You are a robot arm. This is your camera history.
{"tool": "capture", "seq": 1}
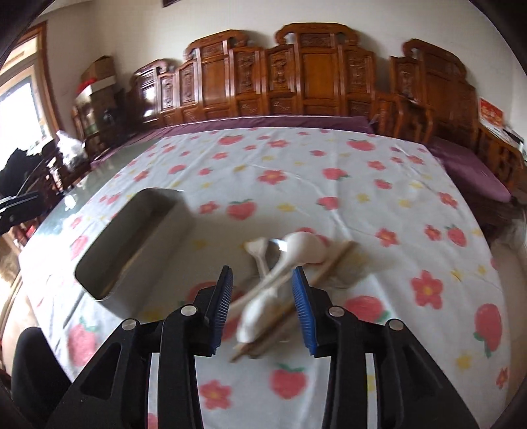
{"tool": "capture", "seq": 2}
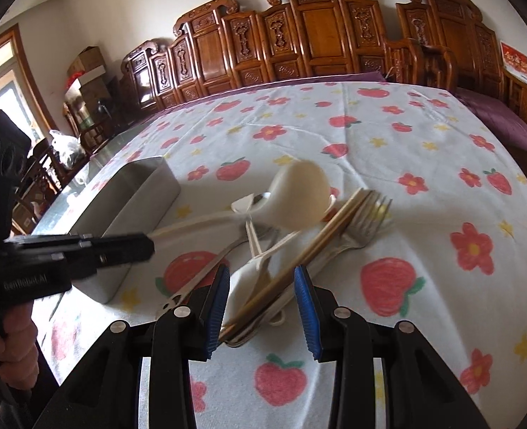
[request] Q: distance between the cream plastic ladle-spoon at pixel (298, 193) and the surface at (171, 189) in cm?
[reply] 20.0 cm.
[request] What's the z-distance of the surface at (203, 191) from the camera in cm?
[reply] 28.2 cm.
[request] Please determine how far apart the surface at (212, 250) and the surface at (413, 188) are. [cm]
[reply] 22.0 cm.
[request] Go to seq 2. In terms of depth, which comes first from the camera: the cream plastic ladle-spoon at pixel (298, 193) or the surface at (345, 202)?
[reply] The cream plastic ladle-spoon at pixel (298, 193).
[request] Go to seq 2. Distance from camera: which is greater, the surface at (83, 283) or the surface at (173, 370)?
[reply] The surface at (83, 283).
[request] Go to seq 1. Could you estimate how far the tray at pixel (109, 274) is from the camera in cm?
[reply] 25.7 cm.
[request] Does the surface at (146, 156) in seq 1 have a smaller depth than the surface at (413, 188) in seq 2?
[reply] No.
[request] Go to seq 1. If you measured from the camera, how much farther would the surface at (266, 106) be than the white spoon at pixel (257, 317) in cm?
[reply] 97.9 cm.
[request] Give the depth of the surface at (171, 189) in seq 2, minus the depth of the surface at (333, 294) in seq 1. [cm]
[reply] 7.0 cm.
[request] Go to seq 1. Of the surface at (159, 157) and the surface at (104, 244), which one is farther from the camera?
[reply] The surface at (159, 157).
